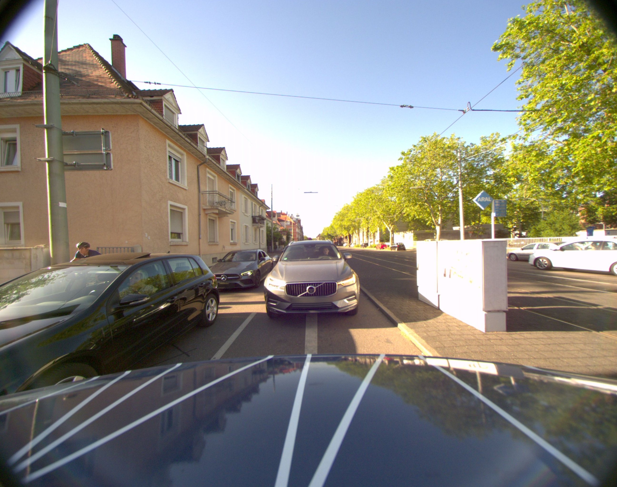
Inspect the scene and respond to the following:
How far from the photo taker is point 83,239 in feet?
30.3

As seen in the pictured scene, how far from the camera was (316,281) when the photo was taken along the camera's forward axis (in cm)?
394

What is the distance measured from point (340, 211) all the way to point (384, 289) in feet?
234

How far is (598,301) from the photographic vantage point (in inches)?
205

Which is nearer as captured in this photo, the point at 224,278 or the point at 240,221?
the point at 224,278

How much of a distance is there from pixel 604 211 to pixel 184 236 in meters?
60.2

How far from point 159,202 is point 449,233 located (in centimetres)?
4830

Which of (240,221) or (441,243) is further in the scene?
(441,243)

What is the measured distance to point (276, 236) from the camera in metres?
38.4

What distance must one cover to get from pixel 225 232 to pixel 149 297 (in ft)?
52.8

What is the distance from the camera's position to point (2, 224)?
9428 millimetres

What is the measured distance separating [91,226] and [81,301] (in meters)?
8.44

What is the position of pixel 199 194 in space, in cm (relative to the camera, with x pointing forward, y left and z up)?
(1411, 715, 334)

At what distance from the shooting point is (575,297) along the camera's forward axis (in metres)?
5.54

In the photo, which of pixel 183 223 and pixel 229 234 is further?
pixel 229 234

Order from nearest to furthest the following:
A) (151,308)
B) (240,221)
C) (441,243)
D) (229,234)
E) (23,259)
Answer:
1. (151,308)
2. (23,259)
3. (229,234)
4. (240,221)
5. (441,243)

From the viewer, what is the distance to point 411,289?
7.05 m

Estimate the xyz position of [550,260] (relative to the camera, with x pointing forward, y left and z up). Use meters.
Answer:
(9.84, -10.94, -0.65)

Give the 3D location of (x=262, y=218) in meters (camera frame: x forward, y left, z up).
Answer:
(27.48, 6.03, 3.48)

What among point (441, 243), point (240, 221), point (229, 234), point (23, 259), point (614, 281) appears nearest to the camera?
point (23, 259)

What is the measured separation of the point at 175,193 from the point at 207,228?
12.7 feet

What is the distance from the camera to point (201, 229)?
14.3 metres

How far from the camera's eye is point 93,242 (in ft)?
30.2
